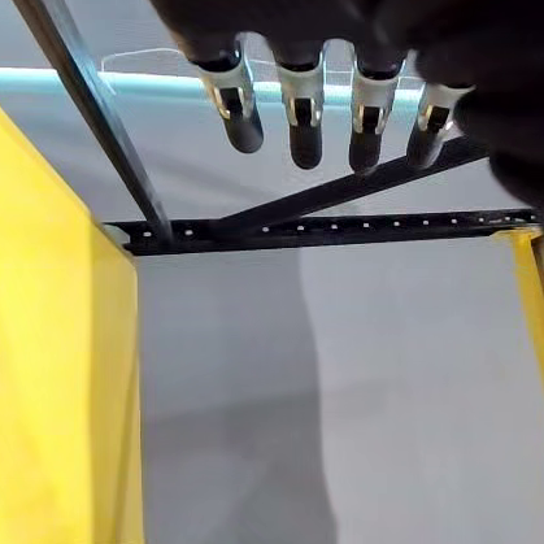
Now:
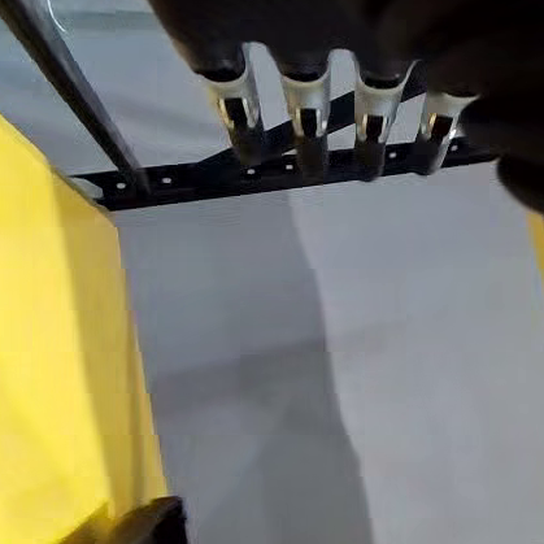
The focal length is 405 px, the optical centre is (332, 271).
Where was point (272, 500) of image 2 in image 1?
out of view
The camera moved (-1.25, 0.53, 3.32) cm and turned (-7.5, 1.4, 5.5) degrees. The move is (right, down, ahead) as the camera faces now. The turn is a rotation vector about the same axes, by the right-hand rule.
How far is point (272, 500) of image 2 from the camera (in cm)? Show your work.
In image 1: out of view, so can't triangulate
Estimated depth ~ 51.7 cm
